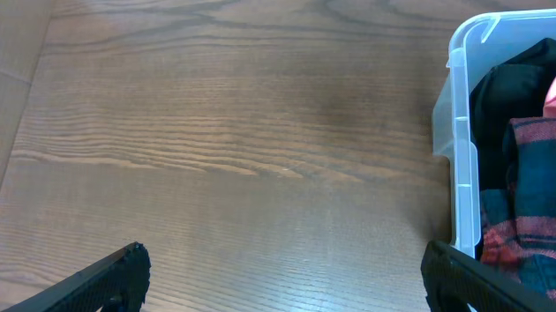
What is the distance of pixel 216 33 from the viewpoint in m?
0.453

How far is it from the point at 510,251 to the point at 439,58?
0.814 ft

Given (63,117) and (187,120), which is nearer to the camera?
(187,120)

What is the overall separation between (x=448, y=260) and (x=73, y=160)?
1.810 feet

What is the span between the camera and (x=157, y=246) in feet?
1.310

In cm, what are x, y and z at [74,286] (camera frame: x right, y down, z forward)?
(-4.7, 3.0, 6.5)

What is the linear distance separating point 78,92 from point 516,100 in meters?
0.620

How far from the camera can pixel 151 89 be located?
1.515ft

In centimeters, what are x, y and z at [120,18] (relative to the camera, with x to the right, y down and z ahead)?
(-28.5, -24.9, 51.5)

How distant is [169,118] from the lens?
440 mm

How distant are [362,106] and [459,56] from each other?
0.152 m

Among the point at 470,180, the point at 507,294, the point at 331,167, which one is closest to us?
the point at 507,294

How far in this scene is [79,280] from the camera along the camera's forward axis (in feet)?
0.220

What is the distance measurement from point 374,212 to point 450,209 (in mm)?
82

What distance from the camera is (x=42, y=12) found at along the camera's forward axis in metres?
0.555

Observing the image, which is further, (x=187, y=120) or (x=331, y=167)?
(x=187, y=120)

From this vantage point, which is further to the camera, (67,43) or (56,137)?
(67,43)

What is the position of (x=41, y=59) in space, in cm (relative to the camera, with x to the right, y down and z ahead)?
(-45.1, -18.5, 54.4)

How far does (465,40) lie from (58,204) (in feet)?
1.909

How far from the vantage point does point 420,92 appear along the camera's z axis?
35.4 centimetres

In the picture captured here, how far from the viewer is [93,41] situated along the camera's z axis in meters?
0.520

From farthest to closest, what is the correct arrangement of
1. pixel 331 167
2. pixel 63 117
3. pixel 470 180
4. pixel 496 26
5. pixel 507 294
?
pixel 63 117, pixel 331 167, pixel 496 26, pixel 470 180, pixel 507 294

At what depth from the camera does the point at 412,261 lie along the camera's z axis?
31.7 cm
